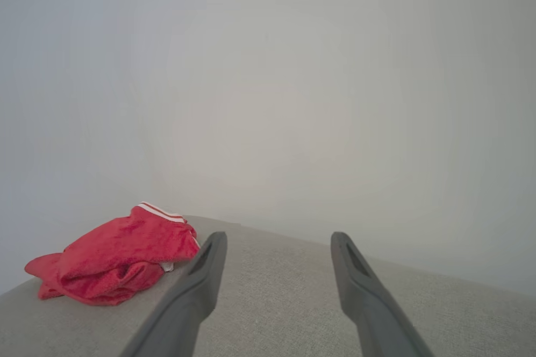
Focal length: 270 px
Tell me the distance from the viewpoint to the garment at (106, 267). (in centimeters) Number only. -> 32.4
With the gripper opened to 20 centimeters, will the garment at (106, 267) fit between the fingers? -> yes
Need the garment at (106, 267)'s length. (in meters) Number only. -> 0.220
